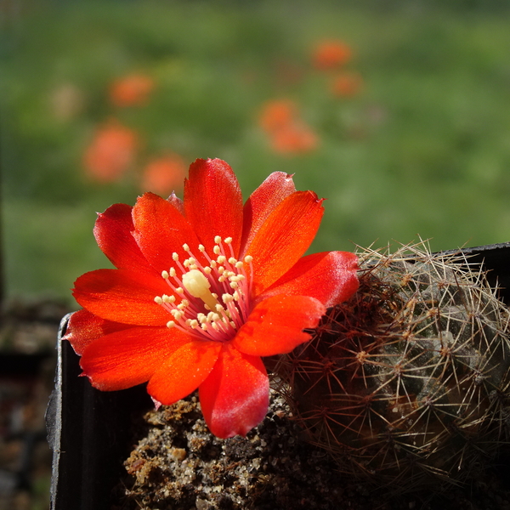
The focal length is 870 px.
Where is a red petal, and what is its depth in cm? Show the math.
Pixel: (129, 356)
Edges: (84, 373), (186, 335)
Apparent span = √((186 - 84)² + (373 - 335)²) = 109 px
Real span ≈ 1.5 cm
Distance = focal length × real span / apparent span = 870 × 1.5 / 109 = 12.0 cm
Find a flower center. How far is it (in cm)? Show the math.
Pixel: (208, 292)
Edges: (193, 335), (229, 237)
Apparent span = √((229 - 193)² + (335 - 237)²) = 104 px
Real span ≈ 1.4 cm
Distance = focal length × real span / apparent span = 870 × 1.4 / 104 = 11.7 cm
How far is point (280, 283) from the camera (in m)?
0.119
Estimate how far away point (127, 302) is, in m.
0.121
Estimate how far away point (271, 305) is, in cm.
11.4
